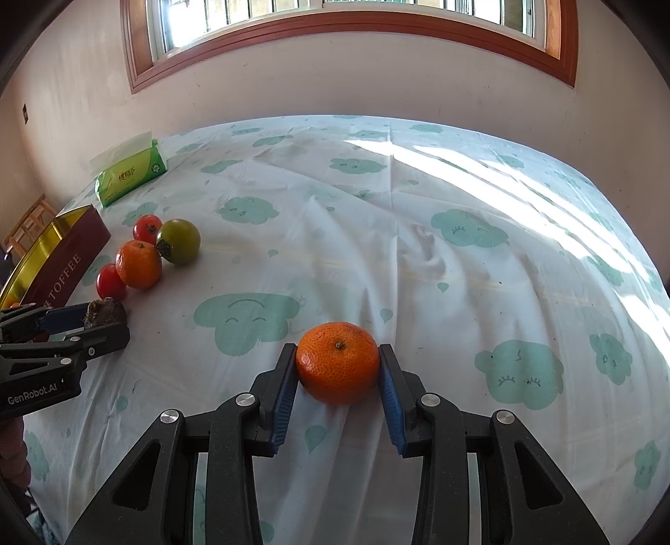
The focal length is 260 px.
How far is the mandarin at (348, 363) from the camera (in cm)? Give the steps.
Real span ≈ 3.5 cm
Opposite edges: (296, 363), (379, 363)
Apparent span = 379 - 296 = 83 px
Distance from the camera = focal length × real span / apparent span = 260 × 3.5 / 83 = 11.0 cm
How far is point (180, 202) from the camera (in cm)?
24.9
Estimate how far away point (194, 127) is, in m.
0.703
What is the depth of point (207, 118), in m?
0.674
